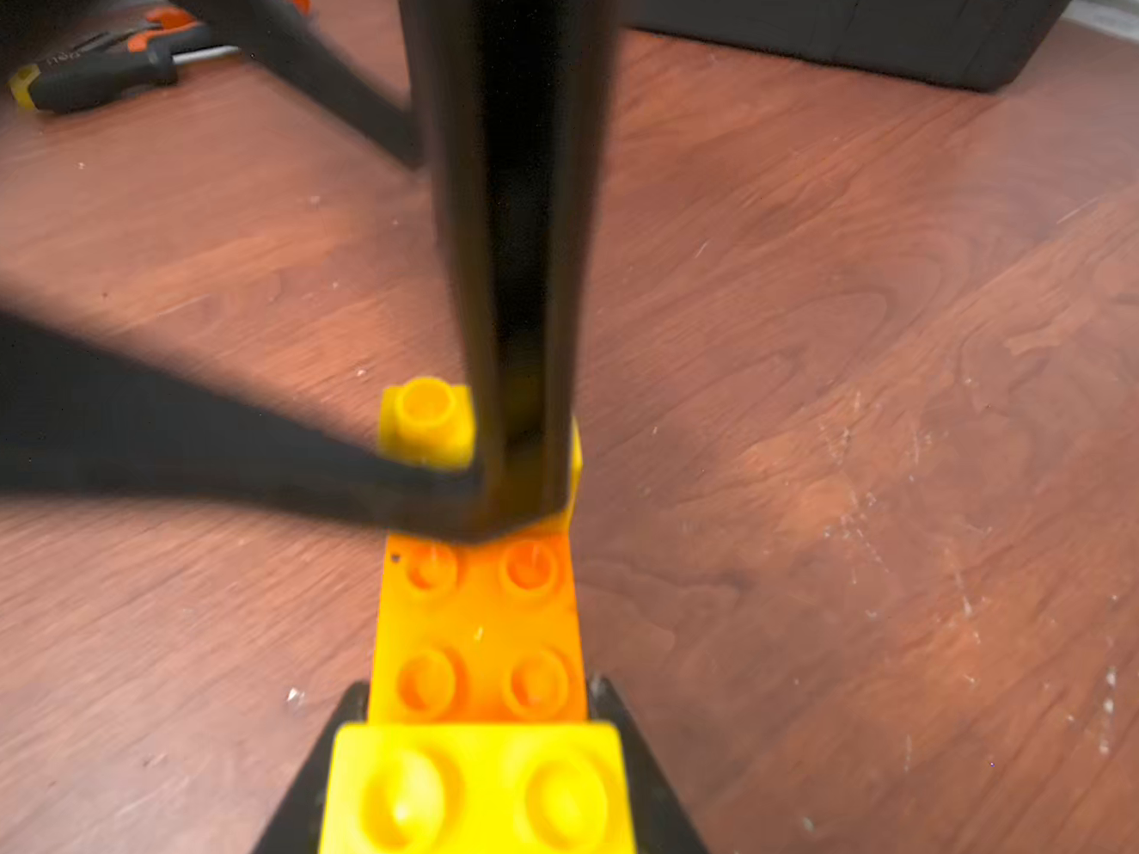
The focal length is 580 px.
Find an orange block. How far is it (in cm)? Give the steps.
Position in the image: (475, 626)
Endpoints: (377, 629), (577, 626)
Apparent size = √((577 − 377)² + (629 − 626)²) = 200 px
True size ≈ 2.9 cm
Distance = focal length × true size / apparent size = 580 × 2.9 / 200 = 8.4 cm
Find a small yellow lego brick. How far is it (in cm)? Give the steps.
Position in the image: (470, 816)
Endpoints: (324, 817), (630, 817)
Apparent size = 630 − 324 = 306 px
True size ≈ 3.2 cm
Distance = focal length × true size / apparent size = 580 × 3.2 / 306 = 6.1 cm
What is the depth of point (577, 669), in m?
0.081
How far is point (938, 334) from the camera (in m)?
0.217
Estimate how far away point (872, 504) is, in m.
0.173
